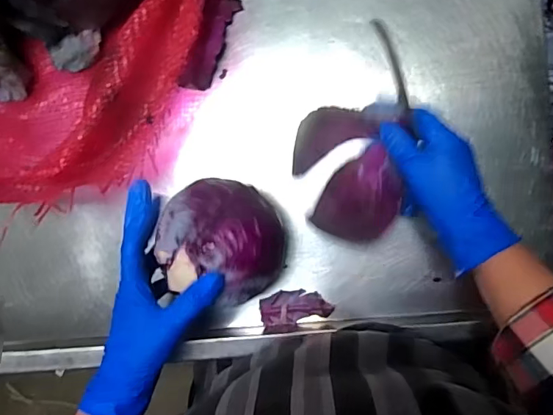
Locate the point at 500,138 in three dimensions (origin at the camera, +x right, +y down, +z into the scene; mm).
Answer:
(225, -69, 470)

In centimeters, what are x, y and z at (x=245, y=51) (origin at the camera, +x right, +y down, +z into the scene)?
(-3.2, -16.4, 48.9)

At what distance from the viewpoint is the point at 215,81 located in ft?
1.62

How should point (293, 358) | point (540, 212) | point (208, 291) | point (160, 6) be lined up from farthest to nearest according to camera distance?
point (540, 212), point (160, 6), point (208, 291), point (293, 358)

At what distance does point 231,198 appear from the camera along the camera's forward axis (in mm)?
399

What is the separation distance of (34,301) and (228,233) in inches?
11.18

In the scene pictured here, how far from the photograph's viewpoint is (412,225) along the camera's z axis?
1.597 ft

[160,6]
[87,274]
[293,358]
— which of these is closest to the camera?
[293,358]

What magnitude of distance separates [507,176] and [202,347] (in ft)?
1.16

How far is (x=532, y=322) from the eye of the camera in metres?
0.34

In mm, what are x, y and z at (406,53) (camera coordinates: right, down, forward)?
(131, -155, 469)

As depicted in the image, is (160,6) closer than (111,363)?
No

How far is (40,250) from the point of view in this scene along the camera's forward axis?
20.69 inches

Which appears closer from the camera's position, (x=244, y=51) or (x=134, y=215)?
(x=134, y=215)

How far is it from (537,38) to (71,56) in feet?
1.54

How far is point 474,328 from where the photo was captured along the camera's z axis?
0.46 meters

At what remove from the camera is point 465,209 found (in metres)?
0.38

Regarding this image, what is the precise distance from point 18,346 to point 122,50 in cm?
32.0

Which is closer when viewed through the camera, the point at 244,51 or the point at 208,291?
the point at 208,291

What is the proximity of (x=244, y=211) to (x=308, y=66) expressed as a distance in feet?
0.60

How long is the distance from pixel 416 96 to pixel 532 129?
0.12m

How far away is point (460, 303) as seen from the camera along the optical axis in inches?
18.42

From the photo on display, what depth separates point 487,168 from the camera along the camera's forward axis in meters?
0.47
